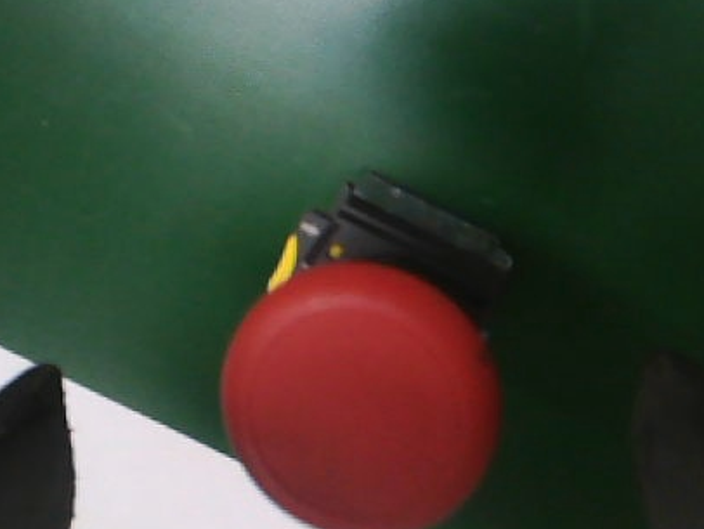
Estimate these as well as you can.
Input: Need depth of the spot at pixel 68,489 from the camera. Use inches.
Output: 4.5 inches
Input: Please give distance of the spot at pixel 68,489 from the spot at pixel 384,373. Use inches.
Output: 1.8 inches
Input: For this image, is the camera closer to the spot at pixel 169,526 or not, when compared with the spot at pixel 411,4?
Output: No
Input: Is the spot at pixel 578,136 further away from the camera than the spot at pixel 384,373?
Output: Yes
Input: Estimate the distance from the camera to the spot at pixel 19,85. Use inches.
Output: 7.5 inches
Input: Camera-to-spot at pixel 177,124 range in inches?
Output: 7.4 inches
